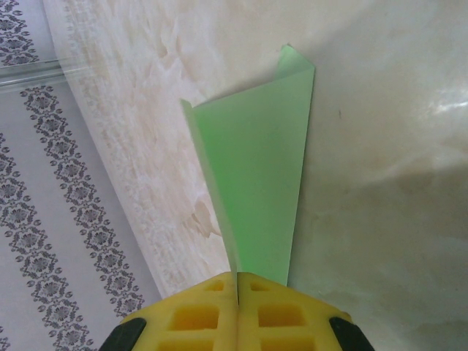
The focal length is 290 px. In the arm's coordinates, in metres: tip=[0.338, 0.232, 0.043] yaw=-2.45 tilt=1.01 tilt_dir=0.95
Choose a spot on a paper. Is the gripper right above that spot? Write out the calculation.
Paper: at (256, 176)
Going straight down, the gripper lands at: (308, 242)
Error right in the picture ~ -0.023 m
Error up in the picture ~ 0.021 m
Picture right, in the arm's axes = (cos(yaw), sin(yaw)) = (cos(-2.45), sin(-2.45)) = (-0.770, -0.638)
Picture up, in the arm's axes = (-sin(yaw), cos(yaw)) = (0.638, -0.770)
Move = error right * picture right + error up * picture up = -0.023 * (-0.770, -0.638) + 0.021 * (0.638, -0.770) = (0.031, -0.001) m
Target = tip + move = (0.338, 0.232) + (0.031, -0.001) = (0.369, 0.231) m
Length of the move = sqrt(0.031**2 + (-0.001)**2) = 0.031 m
Lined up (within 0.02 m)? 0.031 >= 0.02, so no
